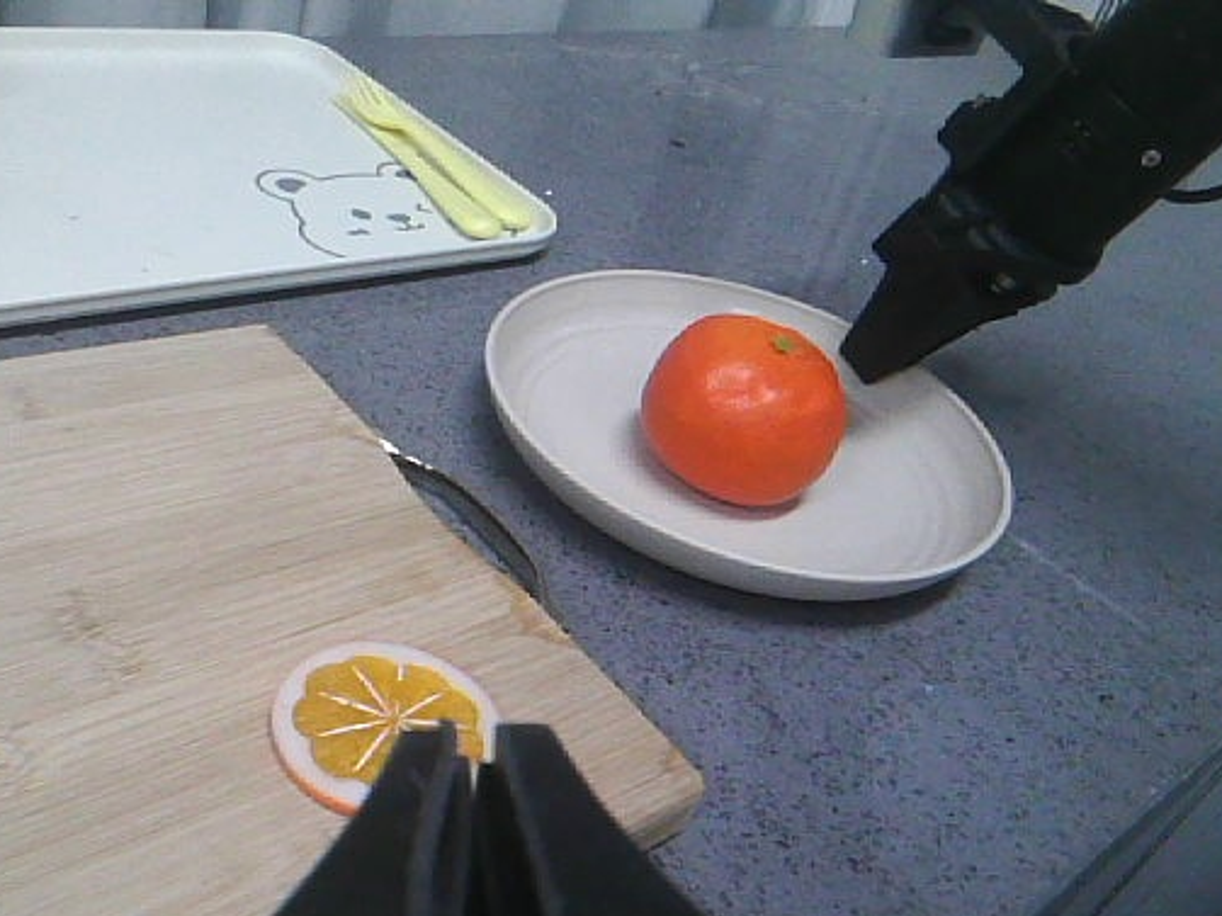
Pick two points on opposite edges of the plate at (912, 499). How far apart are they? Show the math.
True span: about 19.4 cm
Edges: (486, 341), (1000, 533)
Apparent span = sqrt((1000 - 486)^2 + (533 - 341)^2) = 549 px
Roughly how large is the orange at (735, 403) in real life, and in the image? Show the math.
True span: about 7.0 cm
Edges: (656, 364), (834, 453)
Apparent span = sqrt((834 - 656)^2 + (453 - 364)^2) = 199 px
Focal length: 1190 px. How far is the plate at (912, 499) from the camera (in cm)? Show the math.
Distance from the camera = focal length * true span / apparent span = 1190 * 19.4 / 549 = 42.1 cm
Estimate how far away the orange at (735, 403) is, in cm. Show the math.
Distance from the camera = focal length * true span / apparent span = 1190 * 7.0 / 199 = 41.9 cm
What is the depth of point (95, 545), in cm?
33.2
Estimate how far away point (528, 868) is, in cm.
9.4
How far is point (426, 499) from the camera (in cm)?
40.1
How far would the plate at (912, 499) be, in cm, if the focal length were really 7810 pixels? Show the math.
Distance from the camera = focal length * true span / apparent span = 7810 * 19.4 / 549 = 276.0 cm
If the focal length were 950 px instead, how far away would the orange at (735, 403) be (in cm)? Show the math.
Distance from the camera = focal length * true span / apparent span = 950 * 7.0 / 199 = 33.4 cm
